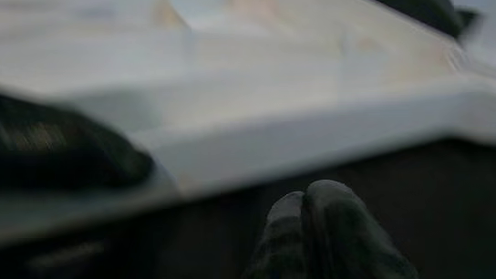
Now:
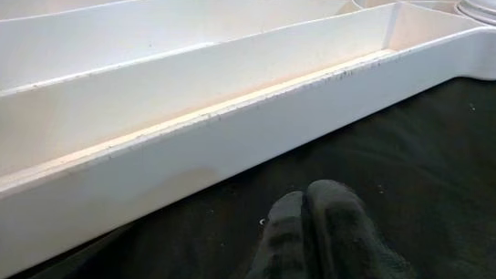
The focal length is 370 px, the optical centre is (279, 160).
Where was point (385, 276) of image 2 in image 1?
on the gripper
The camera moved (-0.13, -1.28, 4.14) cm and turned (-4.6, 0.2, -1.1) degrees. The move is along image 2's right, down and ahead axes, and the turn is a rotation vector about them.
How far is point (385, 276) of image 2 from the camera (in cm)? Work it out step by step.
In image 1: it moves with the camera, so can't triangulate
Depth by eye ≈ 6.0 cm
